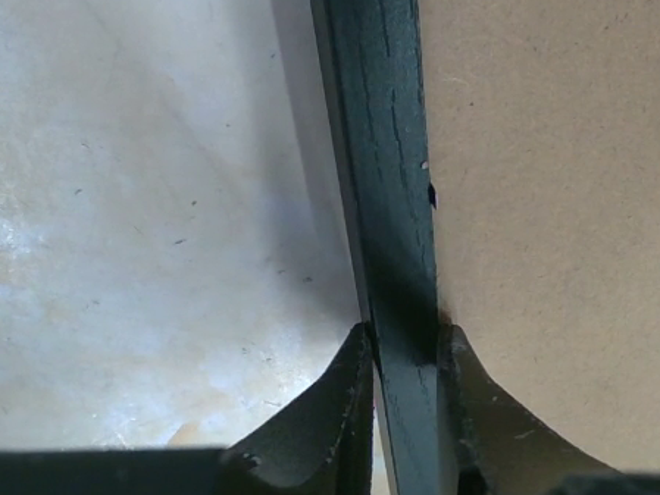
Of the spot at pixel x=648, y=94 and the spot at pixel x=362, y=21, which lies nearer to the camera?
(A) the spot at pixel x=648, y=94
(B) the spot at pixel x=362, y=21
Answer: (B) the spot at pixel x=362, y=21
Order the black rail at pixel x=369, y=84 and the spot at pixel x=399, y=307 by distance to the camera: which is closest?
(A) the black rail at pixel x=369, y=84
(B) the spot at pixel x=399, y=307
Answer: (A) the black rail at pixel x=369, y=84
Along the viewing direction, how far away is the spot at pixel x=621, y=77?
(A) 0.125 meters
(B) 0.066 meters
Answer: (A) 0.125 meters
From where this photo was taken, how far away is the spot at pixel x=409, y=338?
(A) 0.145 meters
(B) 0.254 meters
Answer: (A) 0.145 meters
